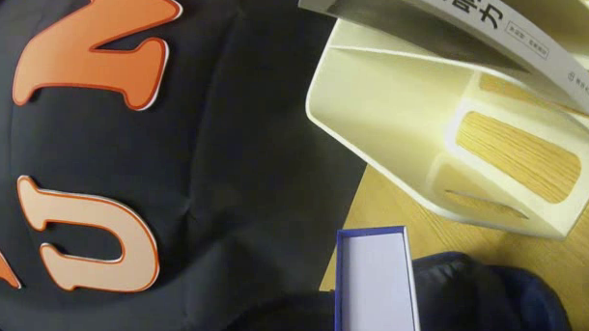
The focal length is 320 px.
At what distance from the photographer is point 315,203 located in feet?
1.90

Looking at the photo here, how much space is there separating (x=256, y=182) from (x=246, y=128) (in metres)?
0.11

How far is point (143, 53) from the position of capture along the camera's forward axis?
379mm

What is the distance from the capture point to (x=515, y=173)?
0.22 meters

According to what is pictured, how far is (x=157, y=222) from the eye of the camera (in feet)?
1.64

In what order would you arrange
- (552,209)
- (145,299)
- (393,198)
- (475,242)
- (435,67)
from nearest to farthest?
(552,209) < (475,242) < (435,67) < (393,198) < (145,299)

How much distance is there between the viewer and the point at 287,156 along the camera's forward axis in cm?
51.9

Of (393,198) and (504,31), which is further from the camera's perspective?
(393,198)

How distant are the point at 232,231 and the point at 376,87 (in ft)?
1.27

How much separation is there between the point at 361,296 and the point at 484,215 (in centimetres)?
9.4

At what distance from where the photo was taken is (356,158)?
56.8cm

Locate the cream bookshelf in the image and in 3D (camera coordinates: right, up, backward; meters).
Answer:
(424, 117), at (0.144, 0.067, -0.328)

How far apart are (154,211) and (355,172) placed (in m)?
0.38

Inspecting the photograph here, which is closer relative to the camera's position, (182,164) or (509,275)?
(509,275)

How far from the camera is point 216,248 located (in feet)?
1.84

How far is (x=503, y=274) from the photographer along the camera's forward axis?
7.19 inches

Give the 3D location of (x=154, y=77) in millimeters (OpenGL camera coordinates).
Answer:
(-206, 149, -399)

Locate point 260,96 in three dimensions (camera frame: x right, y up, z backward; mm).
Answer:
(-55, 118, -458)
